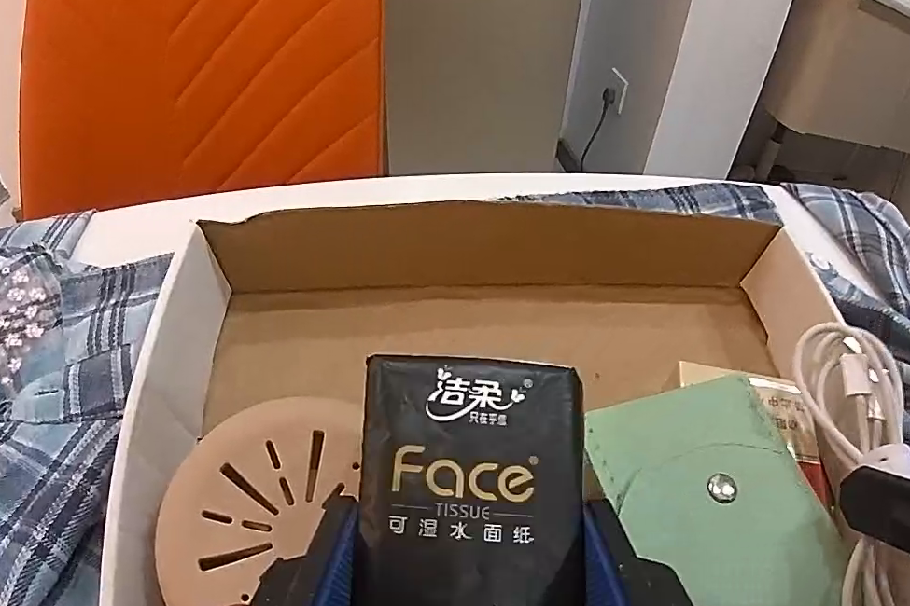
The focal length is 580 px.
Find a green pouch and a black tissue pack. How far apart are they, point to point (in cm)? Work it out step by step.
Green pouch: pixel (707, 492), depth: about 15.3 cm
Black tissue pack: pixel (469, 564), depth: about 10.2 cm
Offset across the image: about 7.0 cm
Depth offset = 15.3 - 10.2 = 5.1 cm
Distance = sqrt(offset across the image^2 + depth offset^2) = sqrt(7.0^2 + 5.1^2) = 8.7 cm
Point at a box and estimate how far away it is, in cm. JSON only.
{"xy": [282, 303], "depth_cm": 21.5}
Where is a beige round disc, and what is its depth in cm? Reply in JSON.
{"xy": [245, 497], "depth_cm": 13.5}
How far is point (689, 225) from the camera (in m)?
0.214
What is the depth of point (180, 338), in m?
0.171
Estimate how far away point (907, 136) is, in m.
1.129
